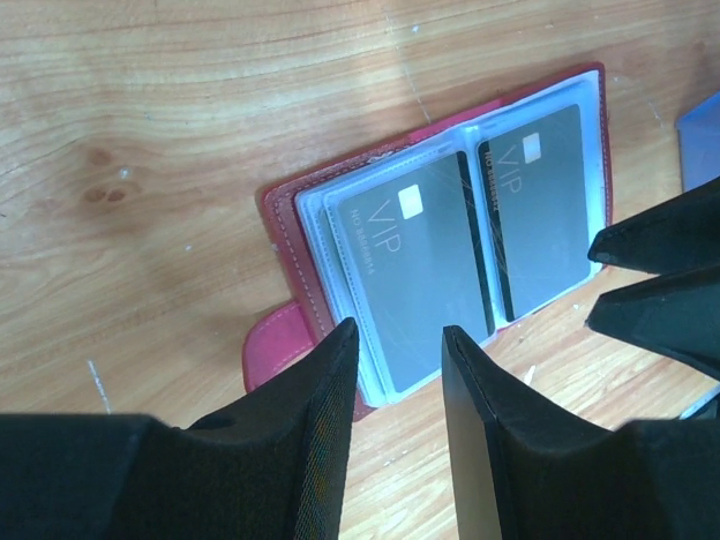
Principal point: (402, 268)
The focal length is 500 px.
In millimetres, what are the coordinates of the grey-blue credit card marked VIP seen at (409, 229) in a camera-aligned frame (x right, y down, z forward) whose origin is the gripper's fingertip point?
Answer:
(3, -33, 34)
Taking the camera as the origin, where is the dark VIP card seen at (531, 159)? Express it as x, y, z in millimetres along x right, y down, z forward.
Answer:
(52, -44, 203)
